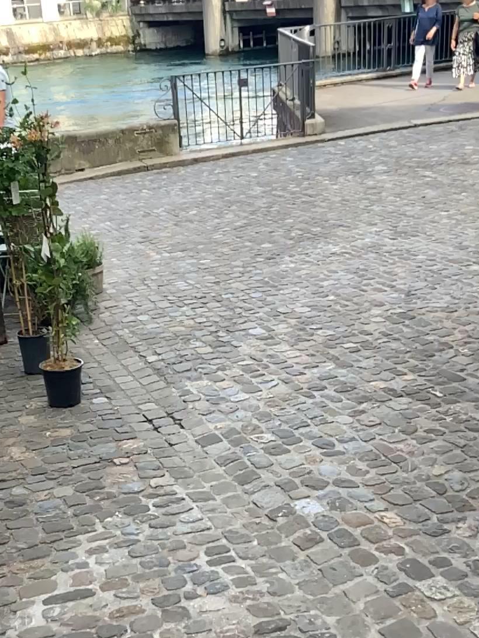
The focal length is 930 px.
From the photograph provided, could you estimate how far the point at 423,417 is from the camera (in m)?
3.91

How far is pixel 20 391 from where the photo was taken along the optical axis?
4.57 meters

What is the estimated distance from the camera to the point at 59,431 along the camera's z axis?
404 cm

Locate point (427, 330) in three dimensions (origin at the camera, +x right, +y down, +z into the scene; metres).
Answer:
(0.99, 0.06, 4.99)

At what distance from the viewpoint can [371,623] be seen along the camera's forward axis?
253 cm

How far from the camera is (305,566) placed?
284cm

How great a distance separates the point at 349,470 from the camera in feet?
11.4

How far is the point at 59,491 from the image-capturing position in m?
3.45

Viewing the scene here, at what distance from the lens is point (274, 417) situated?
158 inches

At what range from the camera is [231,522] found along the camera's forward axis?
10.3 ft
